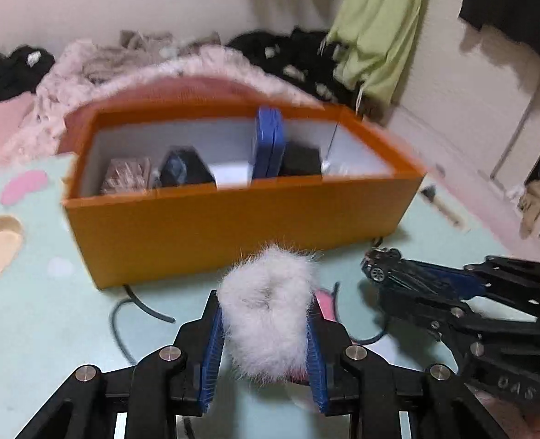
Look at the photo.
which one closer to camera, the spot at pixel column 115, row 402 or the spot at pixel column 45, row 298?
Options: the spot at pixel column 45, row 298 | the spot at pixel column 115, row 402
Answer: the spot at pixel column 115, row 402
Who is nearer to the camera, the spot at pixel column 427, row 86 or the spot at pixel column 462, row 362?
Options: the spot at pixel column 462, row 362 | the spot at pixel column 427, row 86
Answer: the spot at pixel column 462, row 362
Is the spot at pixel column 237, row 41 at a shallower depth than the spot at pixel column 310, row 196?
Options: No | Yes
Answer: No
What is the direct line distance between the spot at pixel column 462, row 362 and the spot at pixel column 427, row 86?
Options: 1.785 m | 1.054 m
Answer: 1.054 m
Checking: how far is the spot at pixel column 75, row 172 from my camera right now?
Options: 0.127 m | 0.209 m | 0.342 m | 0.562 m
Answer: 0.127 m
